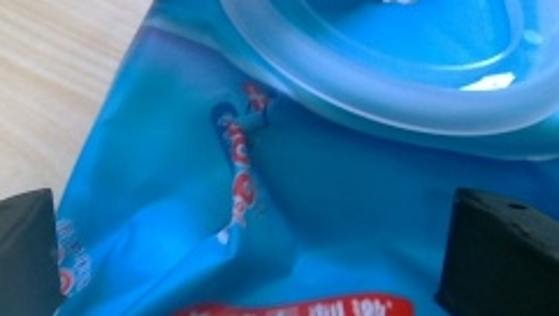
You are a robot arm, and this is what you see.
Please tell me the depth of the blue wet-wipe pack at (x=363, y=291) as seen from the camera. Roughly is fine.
It's roughly 11 cm from the lens.
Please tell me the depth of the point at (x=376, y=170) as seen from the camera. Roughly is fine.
It's roughly 11 cm from the lens.
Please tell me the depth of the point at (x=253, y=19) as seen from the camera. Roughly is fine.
It's roughly 10 cm from the lens.
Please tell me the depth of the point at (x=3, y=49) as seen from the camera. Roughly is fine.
It's roughly 19 cm from the lens.
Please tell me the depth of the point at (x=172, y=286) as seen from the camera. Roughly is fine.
It's roughly 8 cm from the lens.
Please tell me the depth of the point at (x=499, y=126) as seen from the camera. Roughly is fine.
It's roughly 10 cm from the lens.
